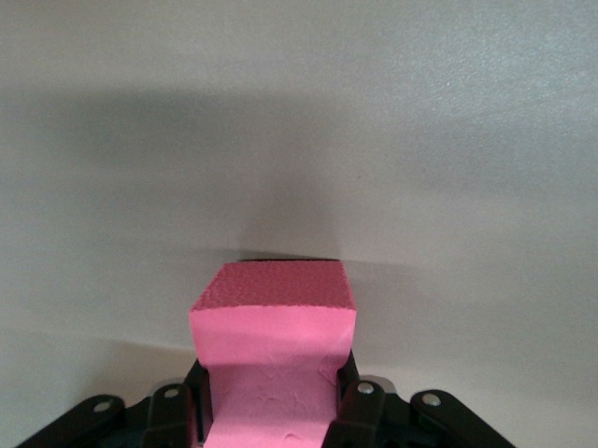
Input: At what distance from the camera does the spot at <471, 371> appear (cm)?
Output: 19.6 cm
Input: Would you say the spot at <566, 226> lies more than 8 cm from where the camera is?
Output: Yes
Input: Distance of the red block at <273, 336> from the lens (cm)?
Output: 12.4 cm
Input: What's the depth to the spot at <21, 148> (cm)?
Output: 18.1 cm
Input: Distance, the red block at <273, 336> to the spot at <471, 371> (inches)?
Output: 5.2 in
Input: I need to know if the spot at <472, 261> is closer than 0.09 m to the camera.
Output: No
